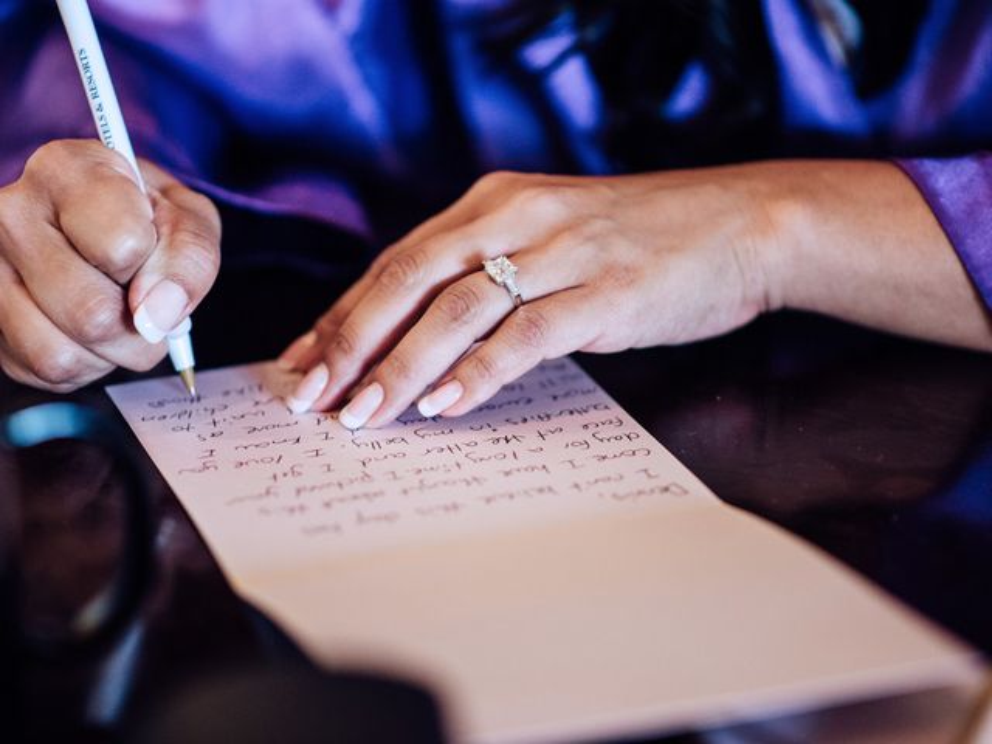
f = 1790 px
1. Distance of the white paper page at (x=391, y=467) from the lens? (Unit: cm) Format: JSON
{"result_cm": 52.8}
